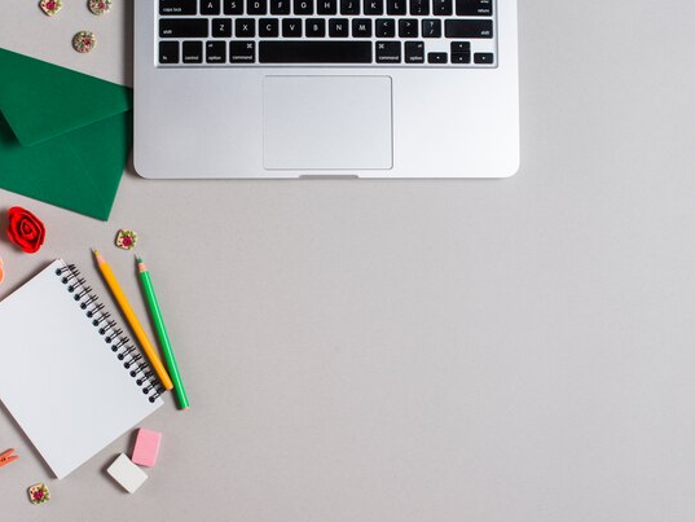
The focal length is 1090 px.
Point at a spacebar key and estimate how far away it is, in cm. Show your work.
Location: (315, 52)
Opposite edges: (259, 52), (370, 52)
Size in pixels = 370 - 259 = 111 px
True size ≈ 9.1 cm
Depth = focal length × true size / size in pixels = 1090 × 9.1 / 111 = 89.4 cm
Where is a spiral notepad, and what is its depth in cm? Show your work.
Location: (62, 365)
Opposite edges: (11, 295), (114, 438)
Size in pixels = √((114 - 11)² + (438 - 295)²) = 176 px
True size ≈ 14.6 cm
Depth = focal length × true size / size in pixels = 1090 × 14.6 / 176 = 90.4 cm
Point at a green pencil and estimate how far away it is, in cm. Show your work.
Location: (162, 333)
Opposite edges: (137, 255), (184, 408)
Size in pixels = √((184 - 137)² + (408 - 255)²) = 160 px
True size ≈ 13.2 cm
Depth = focal length × true size / size in pixels = 1090 × 13.2 / 160 = 89.9 cm
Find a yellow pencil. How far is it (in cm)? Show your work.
Location: (132, 320)
Opposite edges: (95, 250), (171, 389)
Size in pixels = √((171 - 95)² + (389 - 250)²) = 158 px
True size ≈ 13.1 cm
Depth = focal length × true size / size in pixels = 1090 × 13.1 / 158 = 90.4 cm
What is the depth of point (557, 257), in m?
0.917
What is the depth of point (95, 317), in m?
0.906
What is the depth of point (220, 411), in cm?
90.3
